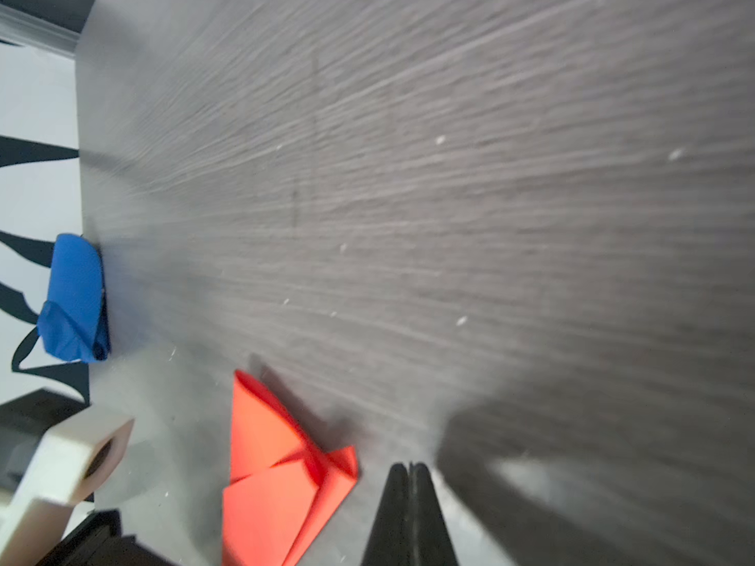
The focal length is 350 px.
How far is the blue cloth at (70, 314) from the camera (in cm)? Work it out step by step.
Real span ≈ 15.1 cm
Edge pixels: (63, 234), (75, 359)
Span in pixels = √((75 − 63)² + (359 − 234)²) = 126 px
Depth = focal length × real span ÷ span in pixels = 350 × 15.1 ÷ 126 = 41.9 cm
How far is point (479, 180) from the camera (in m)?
0.088
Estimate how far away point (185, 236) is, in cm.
22.8
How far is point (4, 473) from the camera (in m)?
0.141
